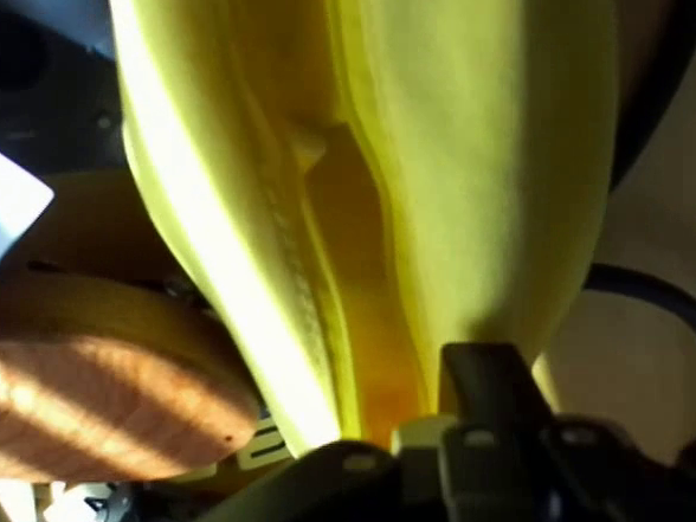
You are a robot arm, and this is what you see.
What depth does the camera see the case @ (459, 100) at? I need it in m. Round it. 0.14 metres
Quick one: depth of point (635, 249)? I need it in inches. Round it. 10 inches
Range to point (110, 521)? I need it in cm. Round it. 21 centimetres
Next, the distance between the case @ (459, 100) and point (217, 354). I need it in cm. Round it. 7 centimetres
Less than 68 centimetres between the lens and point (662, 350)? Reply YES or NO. YES
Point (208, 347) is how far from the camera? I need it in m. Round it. 0.17 metres
